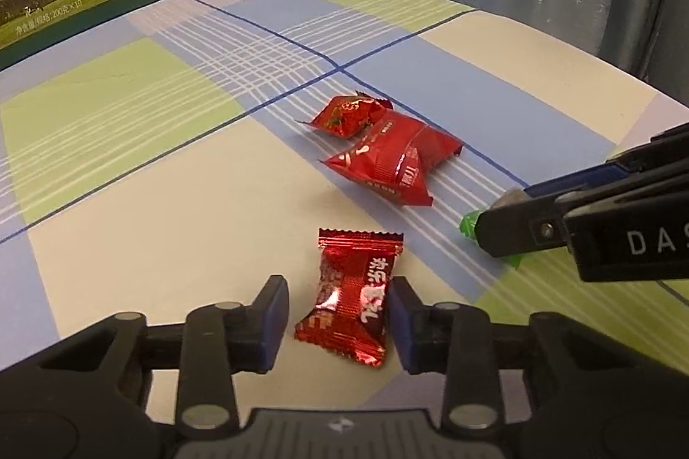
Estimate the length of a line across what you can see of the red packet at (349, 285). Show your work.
Physical size: about 4.4 cm
Opposite edges: (338, 353), (359, 232)
Size in the image = sqrt((359 - 338)^2 + (353 - 232)^2) = 123 px
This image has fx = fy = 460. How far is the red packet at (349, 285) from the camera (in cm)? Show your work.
Distance from the camera = focal length * physical size / size in the image = 460 * 4.4 / 123 = 16.5 cm
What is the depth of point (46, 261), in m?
0.185
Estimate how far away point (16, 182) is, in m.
0.227
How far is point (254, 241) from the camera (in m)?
0.195
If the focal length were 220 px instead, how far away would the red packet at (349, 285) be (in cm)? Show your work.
Distance from the camera = focal length * physical size / size in the image = 220 * 4.4 / 123 = 7.9 cm
